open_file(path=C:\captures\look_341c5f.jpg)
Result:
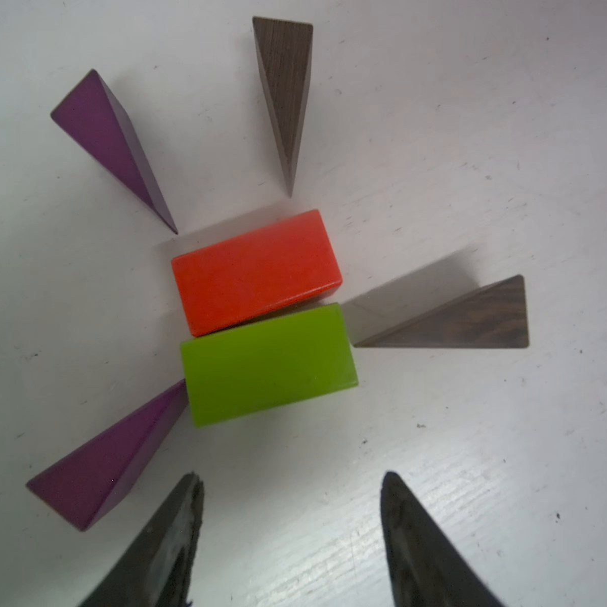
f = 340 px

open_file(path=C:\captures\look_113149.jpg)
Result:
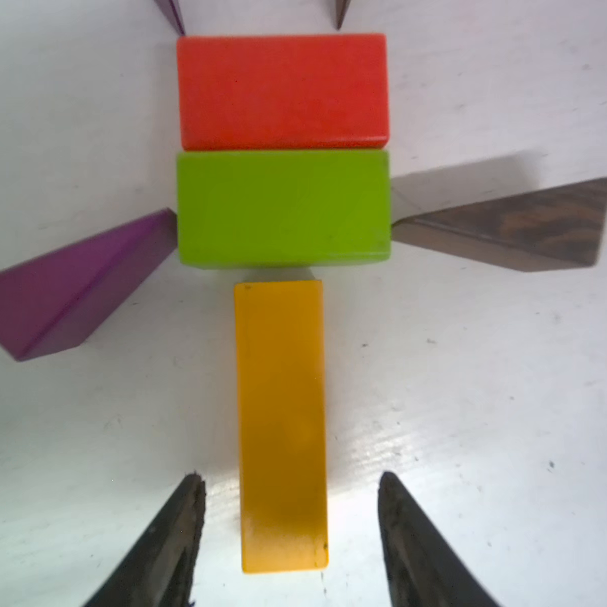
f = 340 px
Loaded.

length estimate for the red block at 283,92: 6 cm
